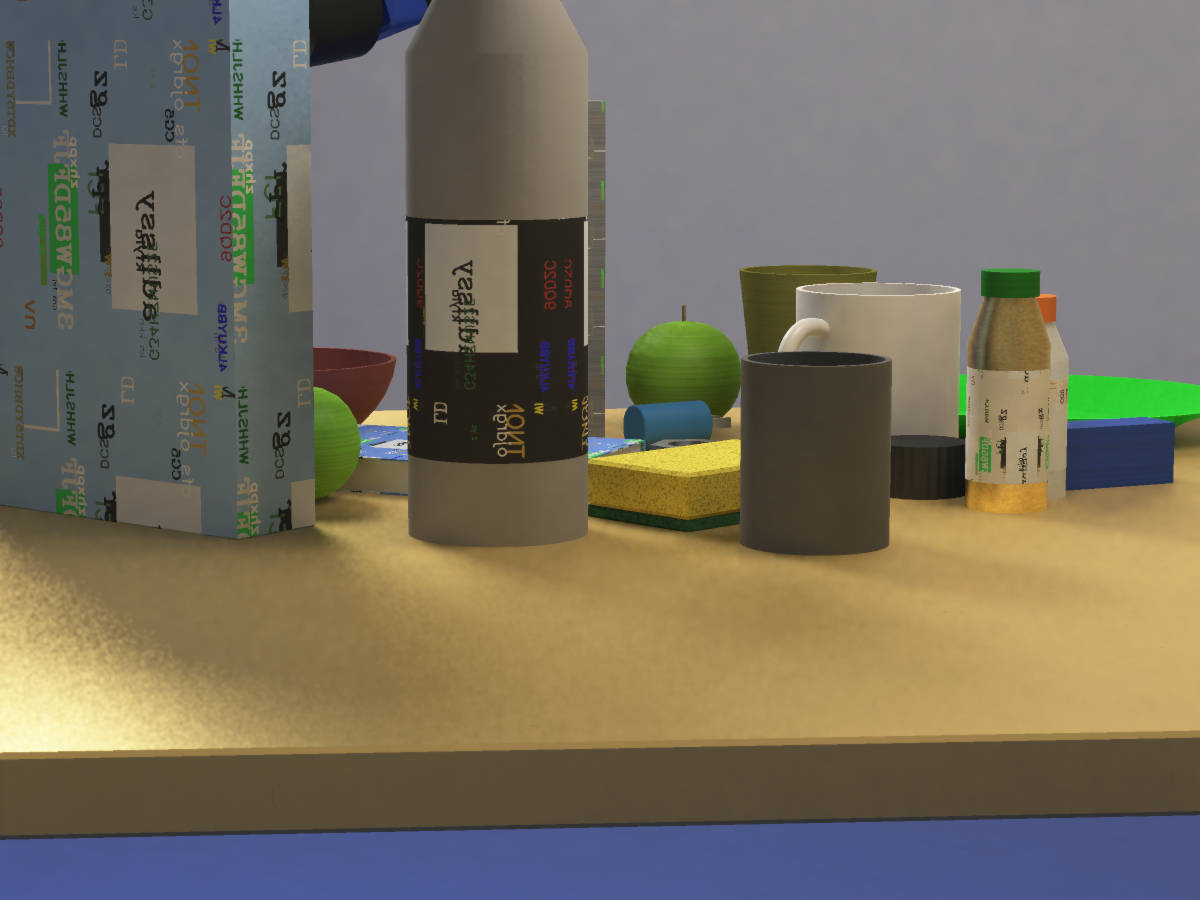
Question: how far away is the plug seen at (671, 421) from the camera in this shot
Answer: Its depth is about 5.5 feet.

Question: What depth would a depth sensor at the camera report for the spot at (388, 254)?
Answer: Close to 14.4 feet.

Question: Depth check: which is nearer the camera, the spot at (842, 246) or the cap seen at (927, 467)?
Answer: The cap seen at (927, 467) is nearer the lens.

Question: From this vantage point, how far off is the block seen at (1119, 453)?
Answer: Approximately 5.0 feet.

